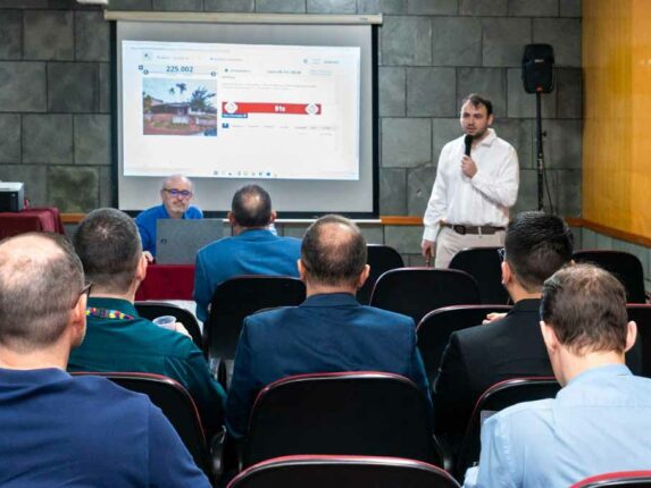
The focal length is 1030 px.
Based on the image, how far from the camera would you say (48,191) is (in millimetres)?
8417

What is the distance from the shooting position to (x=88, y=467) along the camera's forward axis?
154cm

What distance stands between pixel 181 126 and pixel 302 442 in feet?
20.2

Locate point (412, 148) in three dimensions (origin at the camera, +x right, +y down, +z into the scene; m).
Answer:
(0.72, -0.79, 8.45)

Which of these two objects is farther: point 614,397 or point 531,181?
point 531,181

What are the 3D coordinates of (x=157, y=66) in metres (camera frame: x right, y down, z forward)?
(-1.34, -1.42, 8.23)

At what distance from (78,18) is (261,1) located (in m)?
1.48

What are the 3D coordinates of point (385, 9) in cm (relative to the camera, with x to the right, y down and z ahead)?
(49, -190, 835)

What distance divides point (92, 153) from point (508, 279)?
6.00 metres

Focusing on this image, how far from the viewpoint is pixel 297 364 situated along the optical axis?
2.73 meters

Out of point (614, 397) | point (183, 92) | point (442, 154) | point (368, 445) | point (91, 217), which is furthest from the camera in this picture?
point (183, 92)

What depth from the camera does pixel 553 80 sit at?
8438mm

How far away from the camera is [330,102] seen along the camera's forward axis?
8289 mm

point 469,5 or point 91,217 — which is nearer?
point 91,217

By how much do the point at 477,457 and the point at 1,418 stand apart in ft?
4.19

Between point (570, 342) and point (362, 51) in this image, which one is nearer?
point (570, 342)

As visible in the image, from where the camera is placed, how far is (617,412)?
1.71m

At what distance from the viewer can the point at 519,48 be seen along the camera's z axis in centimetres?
843

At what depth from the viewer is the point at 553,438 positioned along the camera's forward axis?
5.58 ft

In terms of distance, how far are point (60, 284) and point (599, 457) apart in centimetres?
93

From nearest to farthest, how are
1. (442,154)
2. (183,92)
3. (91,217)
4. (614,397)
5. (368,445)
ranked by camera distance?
(614,397) < (368,445) < (91,217) < (442,154) < (183,92)

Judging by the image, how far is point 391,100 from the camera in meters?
8.40

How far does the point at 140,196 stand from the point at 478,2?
319 cm
